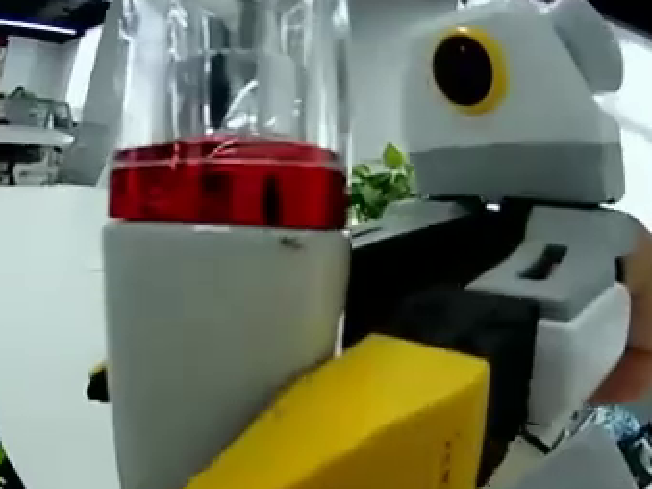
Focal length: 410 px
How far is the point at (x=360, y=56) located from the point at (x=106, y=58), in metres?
Just about 1.995 metres.
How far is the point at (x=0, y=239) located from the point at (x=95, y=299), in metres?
Just about 0.276 metres.
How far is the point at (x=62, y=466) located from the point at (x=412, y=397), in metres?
Just about 0.311 metres.
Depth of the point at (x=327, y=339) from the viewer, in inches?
Maybe 2.5 inches.
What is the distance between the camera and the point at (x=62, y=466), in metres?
0.225 metres from the camera.
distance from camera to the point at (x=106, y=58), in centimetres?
Maybe 266.2 centimetres.
